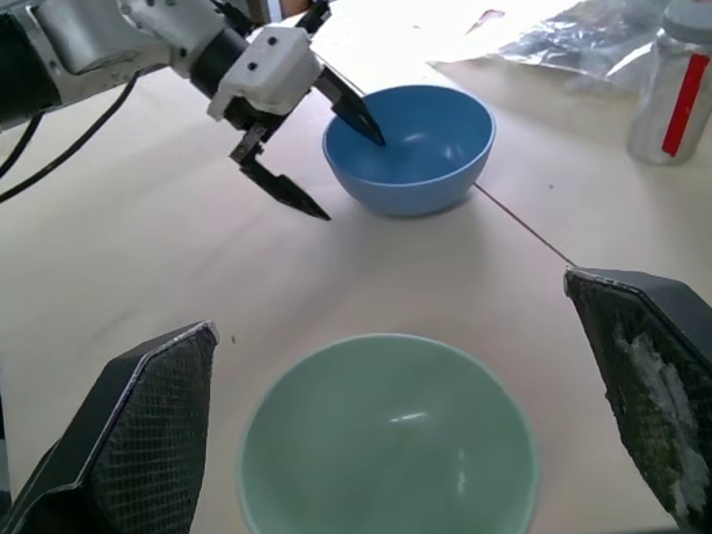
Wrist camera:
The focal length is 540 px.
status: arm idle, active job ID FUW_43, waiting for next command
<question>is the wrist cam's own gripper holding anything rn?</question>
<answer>No, its jaws are open and nothing is gripped between them.</answer>
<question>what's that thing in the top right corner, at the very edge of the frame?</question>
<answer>It's a clear container with a red strip on its side and a greyish lid.</answer>
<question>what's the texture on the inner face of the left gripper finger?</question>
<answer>Fine grid texture</answer>
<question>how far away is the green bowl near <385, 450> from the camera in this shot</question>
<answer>10.7 inches</answer>
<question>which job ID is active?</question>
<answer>The active job ID is FUW_43.</answer>
